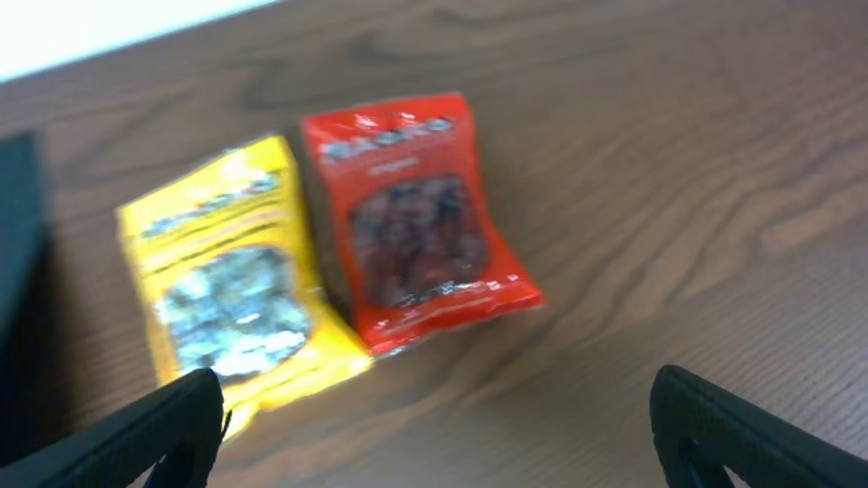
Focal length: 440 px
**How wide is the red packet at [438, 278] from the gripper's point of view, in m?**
0.097 meters.

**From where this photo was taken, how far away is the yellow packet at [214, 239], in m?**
0.259 meters.

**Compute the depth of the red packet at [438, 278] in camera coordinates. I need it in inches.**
9.9 inches.

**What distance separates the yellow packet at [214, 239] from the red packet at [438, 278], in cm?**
13.4 centimeters.

